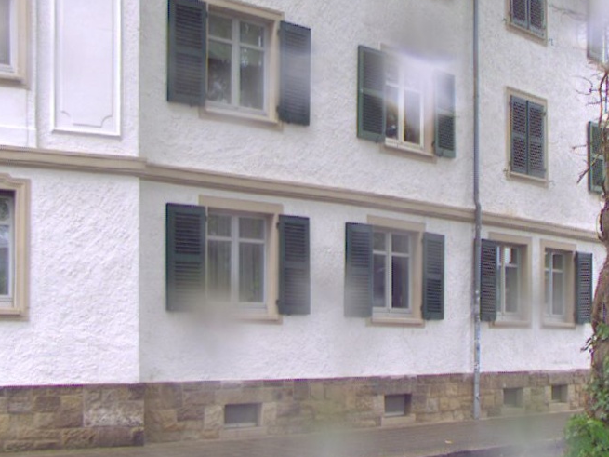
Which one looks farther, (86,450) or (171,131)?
(171,131)

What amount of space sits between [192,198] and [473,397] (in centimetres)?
700

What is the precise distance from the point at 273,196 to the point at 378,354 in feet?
10.8

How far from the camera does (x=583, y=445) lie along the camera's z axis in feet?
14.2

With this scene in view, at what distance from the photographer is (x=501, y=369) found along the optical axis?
17976 millimetres

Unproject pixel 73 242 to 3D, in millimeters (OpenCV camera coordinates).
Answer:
(-3119, 195, 12570)

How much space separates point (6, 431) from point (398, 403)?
7.10 m

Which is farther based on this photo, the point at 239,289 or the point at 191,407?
the point at 239,289

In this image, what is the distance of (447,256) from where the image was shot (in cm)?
1727

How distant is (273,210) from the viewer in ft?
48.0

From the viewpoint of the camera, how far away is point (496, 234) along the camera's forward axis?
1832 cm

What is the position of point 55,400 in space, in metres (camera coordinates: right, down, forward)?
(-3.30, 2.20, 12.12)

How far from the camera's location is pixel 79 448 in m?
12.1

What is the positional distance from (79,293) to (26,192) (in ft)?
4.80

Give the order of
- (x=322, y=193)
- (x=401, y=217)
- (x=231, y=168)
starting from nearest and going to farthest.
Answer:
(x=231, y=168)
(x=322, y=193)
(x=401, y=217)

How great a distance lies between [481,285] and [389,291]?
2.23 m

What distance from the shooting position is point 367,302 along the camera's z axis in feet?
51.5

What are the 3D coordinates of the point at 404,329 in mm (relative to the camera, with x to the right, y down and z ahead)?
(1787, 1721, 16287)

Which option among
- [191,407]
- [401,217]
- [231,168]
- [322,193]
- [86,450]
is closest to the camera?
[86,450]

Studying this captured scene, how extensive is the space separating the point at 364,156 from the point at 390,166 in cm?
63

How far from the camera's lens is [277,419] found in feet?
46.5

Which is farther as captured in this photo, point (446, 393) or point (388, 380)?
point (446, 393)

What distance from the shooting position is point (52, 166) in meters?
12.5
